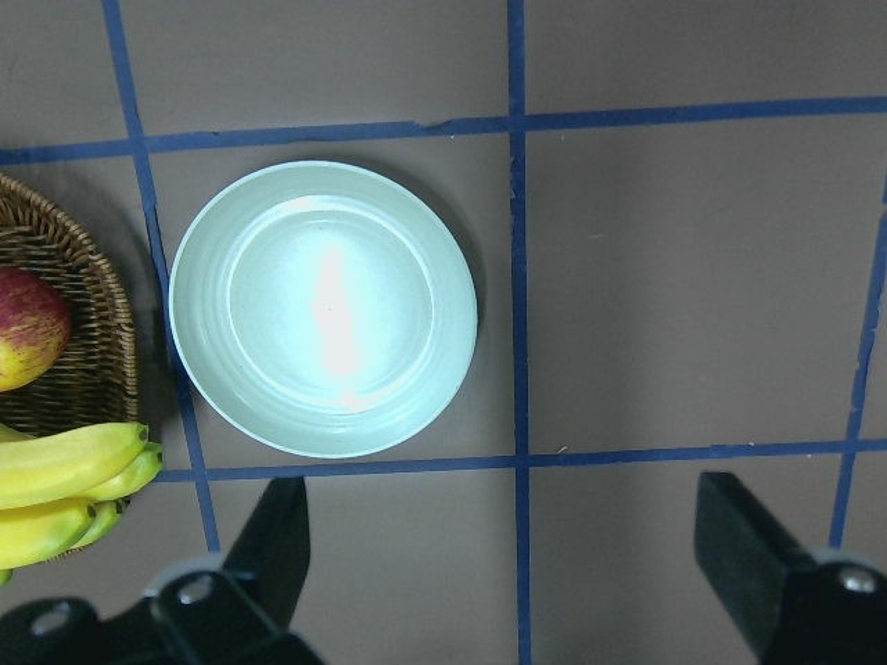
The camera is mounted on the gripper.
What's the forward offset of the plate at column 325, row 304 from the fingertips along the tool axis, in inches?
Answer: 11 inches
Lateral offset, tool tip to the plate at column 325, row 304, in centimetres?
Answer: left by 10 centimetres
